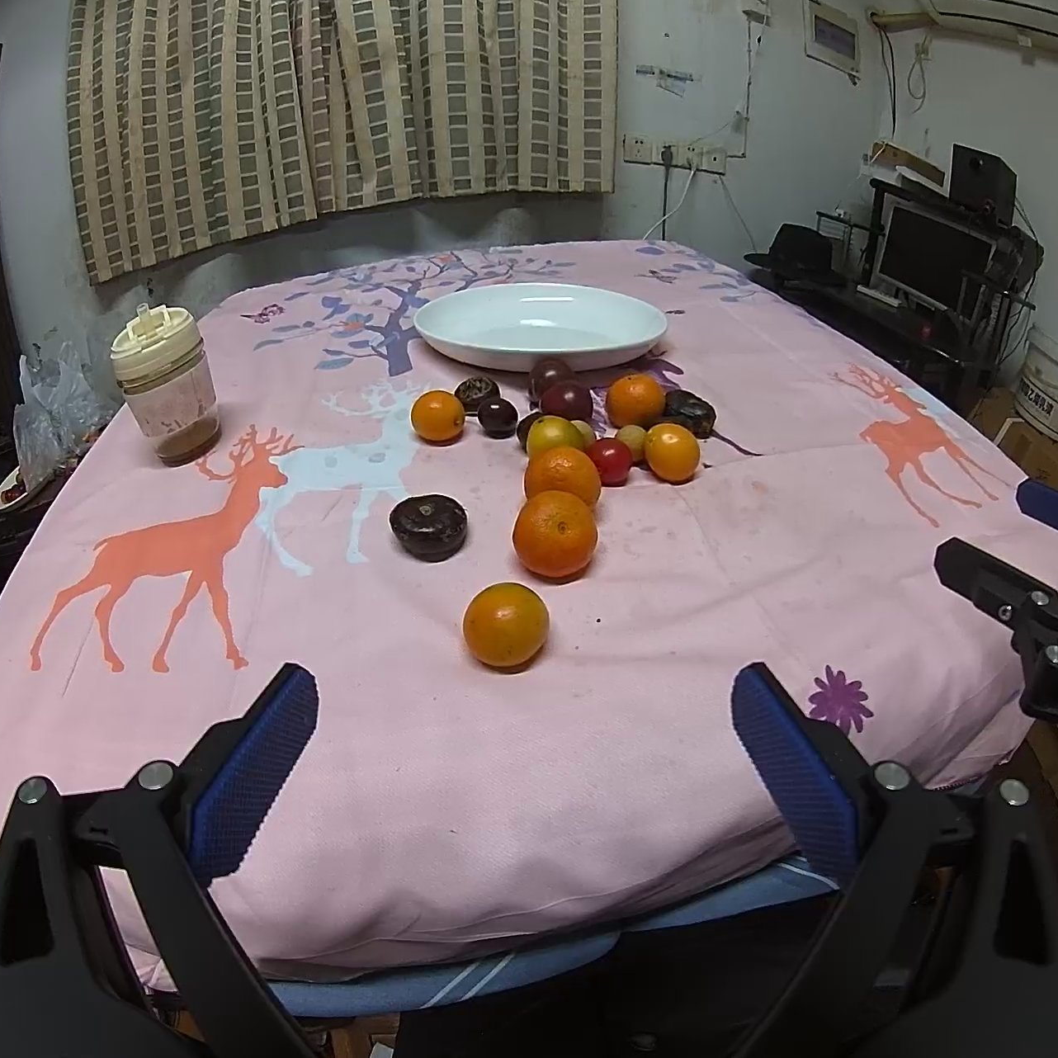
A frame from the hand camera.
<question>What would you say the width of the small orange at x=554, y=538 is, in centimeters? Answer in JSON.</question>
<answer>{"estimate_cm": 4.1}</answer>
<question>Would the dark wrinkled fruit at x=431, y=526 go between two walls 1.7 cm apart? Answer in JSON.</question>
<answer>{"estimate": false}</answer>
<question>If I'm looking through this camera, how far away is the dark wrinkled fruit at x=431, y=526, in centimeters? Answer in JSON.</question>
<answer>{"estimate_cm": 26.8}</answer>
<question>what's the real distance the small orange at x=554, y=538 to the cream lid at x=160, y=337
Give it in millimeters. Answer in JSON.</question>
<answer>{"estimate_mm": 330}</answer>
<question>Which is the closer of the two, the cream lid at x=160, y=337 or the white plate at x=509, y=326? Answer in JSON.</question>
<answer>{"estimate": "cream lid"}</answer>
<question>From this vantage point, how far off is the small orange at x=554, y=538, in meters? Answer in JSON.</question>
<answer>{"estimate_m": 0.247}</answer>
